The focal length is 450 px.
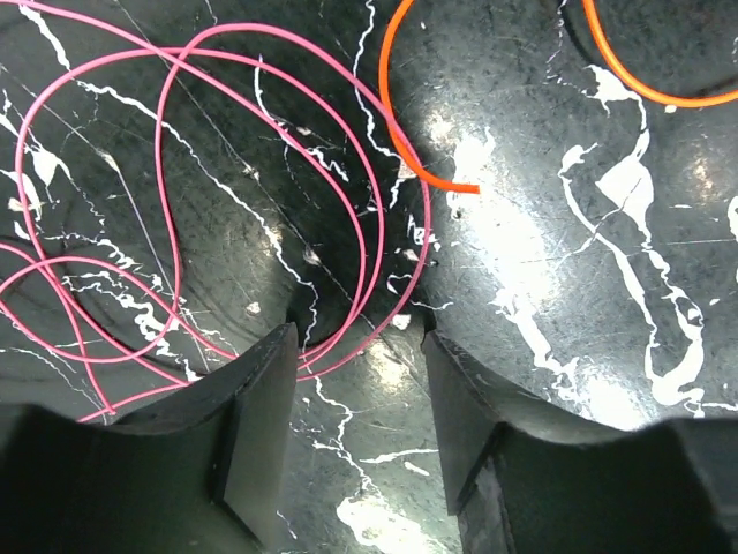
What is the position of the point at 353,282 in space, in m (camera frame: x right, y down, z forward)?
(-0.006, 0.000, 0.145)

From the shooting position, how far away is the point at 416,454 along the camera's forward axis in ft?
0.563

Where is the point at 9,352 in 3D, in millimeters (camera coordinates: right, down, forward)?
(-127, 25, 157)

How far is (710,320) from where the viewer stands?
0.149 m

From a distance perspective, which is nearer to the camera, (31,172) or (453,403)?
(453,403)

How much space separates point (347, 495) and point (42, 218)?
147 mm

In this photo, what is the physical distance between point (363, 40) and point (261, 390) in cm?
9.3

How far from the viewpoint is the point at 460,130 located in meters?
0.127

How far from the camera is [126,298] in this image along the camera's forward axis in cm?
14.8

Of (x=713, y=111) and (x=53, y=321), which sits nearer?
(x=713, y=111)

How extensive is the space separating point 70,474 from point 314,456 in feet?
0.474

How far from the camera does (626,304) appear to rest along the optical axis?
14.7 centimetres

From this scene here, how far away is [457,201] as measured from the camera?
5.30 inches

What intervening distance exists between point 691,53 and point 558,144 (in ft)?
0.130

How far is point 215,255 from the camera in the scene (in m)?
0.142

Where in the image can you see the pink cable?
[170,210]

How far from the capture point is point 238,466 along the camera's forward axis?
0.247 feet

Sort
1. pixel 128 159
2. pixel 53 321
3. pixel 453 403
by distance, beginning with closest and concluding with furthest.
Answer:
pixel 453 403 → pixel 128 159 → pixel 53 321
